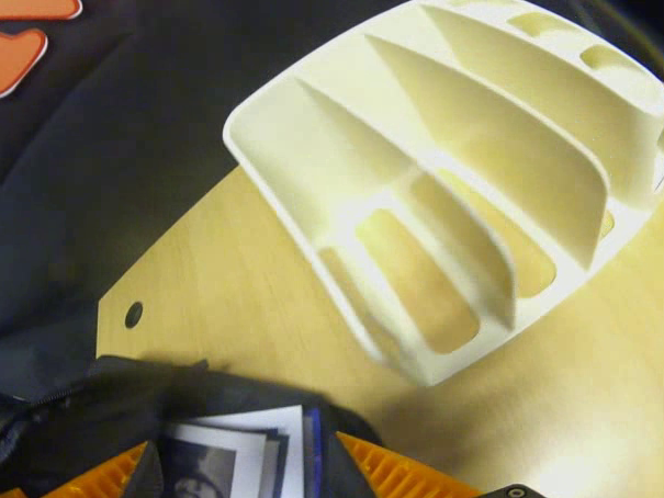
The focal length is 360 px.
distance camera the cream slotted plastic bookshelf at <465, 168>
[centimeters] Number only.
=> 35.0
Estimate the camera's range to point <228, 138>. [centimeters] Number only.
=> 25.2
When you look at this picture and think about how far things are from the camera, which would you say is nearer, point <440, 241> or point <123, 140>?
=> point <440, 241>
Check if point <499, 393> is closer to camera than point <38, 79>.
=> Yes.
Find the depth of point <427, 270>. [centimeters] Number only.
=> 31.2
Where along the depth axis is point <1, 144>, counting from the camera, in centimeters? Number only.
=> 30.0
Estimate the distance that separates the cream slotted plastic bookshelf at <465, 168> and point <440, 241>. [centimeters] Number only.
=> 10.4
